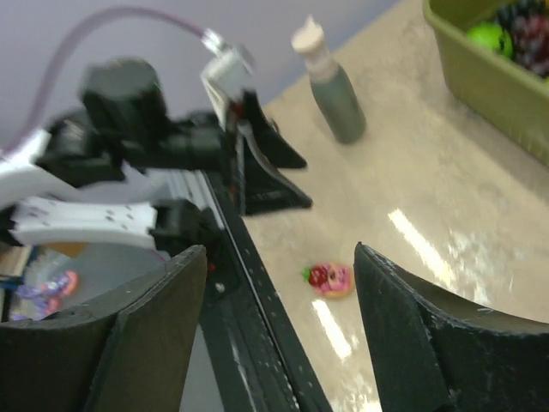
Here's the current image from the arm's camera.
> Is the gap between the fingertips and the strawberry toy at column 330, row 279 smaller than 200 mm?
no
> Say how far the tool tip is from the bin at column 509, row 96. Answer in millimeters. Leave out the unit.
397
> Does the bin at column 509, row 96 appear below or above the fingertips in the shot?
above
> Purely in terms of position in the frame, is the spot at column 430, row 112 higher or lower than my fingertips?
higher
